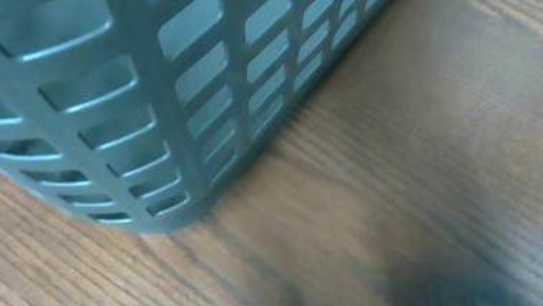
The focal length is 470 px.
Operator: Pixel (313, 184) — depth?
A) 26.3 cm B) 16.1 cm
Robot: A
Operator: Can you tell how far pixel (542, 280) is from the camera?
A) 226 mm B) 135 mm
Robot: A
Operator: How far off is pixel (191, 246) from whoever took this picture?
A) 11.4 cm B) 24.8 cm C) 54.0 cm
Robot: B
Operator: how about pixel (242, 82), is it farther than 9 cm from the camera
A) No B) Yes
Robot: B
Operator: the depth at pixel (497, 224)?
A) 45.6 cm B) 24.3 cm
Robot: B
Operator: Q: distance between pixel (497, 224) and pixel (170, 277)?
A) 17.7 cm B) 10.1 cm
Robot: A
